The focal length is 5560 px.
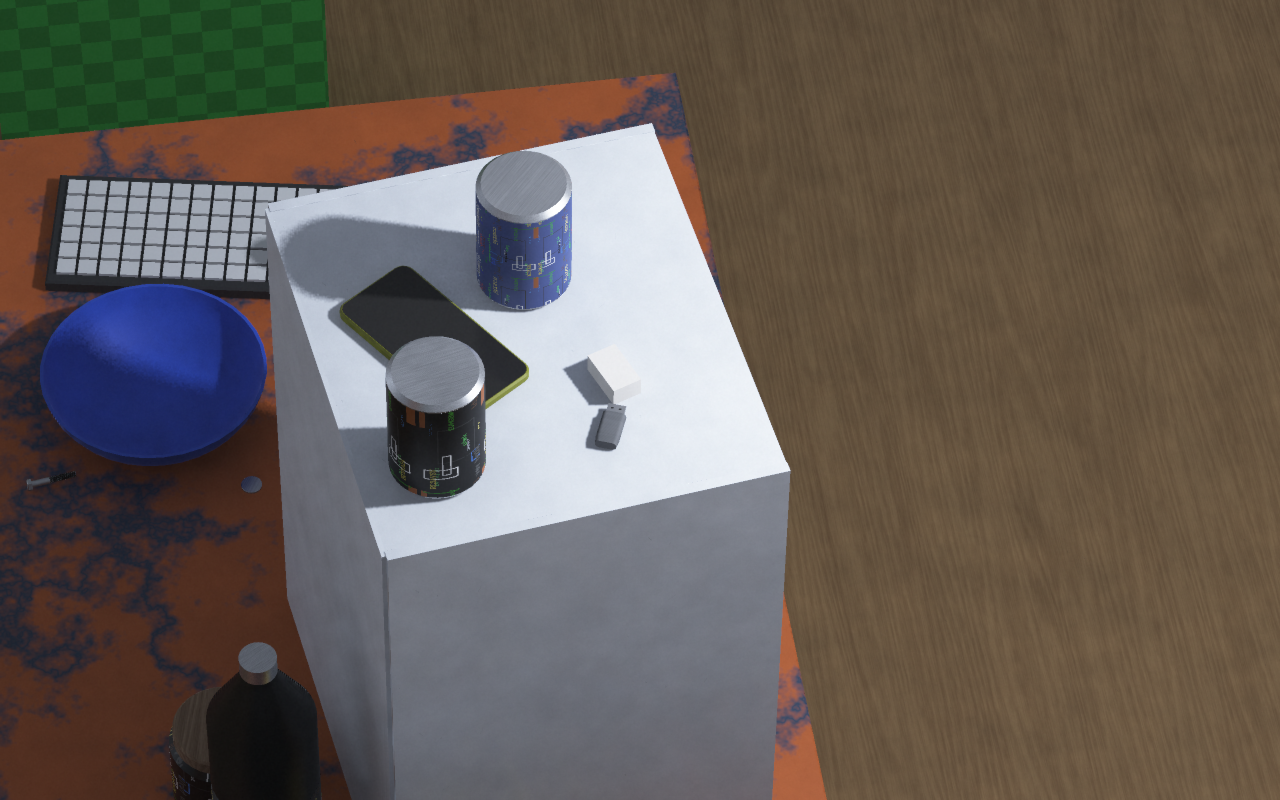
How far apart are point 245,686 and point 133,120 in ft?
5.479

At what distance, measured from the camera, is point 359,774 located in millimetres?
4552

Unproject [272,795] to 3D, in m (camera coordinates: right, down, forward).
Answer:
(-0.291, 0.314, 4.409)

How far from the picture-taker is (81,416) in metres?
4.876

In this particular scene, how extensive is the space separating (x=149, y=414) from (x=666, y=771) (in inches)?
26.67

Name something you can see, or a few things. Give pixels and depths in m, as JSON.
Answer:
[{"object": "bottle", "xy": [263, 733], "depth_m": 4.364}, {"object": "coin", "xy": [251, 484], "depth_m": 4.844}]

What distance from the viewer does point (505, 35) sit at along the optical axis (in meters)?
6.236

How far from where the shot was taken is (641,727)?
4.418 metres

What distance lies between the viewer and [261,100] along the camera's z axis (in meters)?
5.924

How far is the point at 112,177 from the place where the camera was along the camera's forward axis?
5053 millimetres

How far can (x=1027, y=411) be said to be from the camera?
19.356ft

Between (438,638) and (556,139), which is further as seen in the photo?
(556,139)

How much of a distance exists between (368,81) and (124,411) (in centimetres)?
135.5

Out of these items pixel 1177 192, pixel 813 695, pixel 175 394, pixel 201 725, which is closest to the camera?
pixel 201 725

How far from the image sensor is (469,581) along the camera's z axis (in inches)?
165.62

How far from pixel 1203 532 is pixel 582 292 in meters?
1.616

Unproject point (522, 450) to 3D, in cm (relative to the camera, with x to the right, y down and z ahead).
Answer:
(-8.9, 3.8, 422.7)

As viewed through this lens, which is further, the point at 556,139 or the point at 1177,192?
the point at 1177,192
